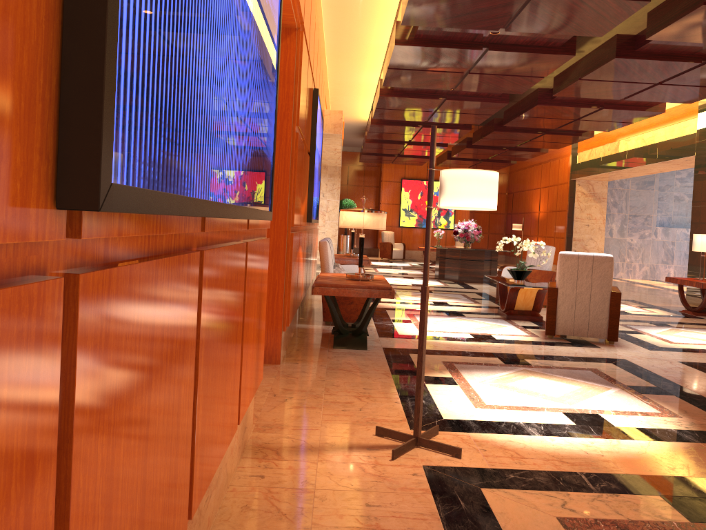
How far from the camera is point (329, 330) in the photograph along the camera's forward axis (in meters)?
6.45

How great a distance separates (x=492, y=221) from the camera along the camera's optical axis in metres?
24.1

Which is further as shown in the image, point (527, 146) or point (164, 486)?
point (527, 146)

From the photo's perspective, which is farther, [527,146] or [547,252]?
[527,146]

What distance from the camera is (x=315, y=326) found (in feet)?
22.0

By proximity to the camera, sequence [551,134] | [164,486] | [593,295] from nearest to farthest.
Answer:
[164,486] < [593,295] < [551,134]

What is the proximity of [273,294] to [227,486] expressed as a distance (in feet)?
7.61

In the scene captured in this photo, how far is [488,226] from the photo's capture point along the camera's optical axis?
24.2 meters

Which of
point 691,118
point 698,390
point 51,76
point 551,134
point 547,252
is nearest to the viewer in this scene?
point 51,76

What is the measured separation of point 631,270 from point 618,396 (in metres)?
14.4

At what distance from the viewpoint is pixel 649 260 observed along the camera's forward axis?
57.3ft

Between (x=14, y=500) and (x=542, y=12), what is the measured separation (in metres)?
6.19

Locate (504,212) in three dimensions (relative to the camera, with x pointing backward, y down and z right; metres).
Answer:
(-24.14, -1.12, 5.98)

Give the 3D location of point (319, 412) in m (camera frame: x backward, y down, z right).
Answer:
(-3.66, 1.03, -0.20)

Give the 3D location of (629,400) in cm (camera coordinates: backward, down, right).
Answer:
(-429, 112, 194)

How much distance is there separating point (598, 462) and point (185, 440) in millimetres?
2329

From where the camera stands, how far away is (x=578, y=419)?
3777 mm

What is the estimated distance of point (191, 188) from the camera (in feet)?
4.22

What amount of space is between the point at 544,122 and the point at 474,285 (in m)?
3.55

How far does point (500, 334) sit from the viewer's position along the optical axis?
6794mm

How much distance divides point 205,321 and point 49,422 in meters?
0.93

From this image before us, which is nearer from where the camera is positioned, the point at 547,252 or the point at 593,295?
the point at 593,295

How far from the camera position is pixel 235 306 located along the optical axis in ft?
7.36
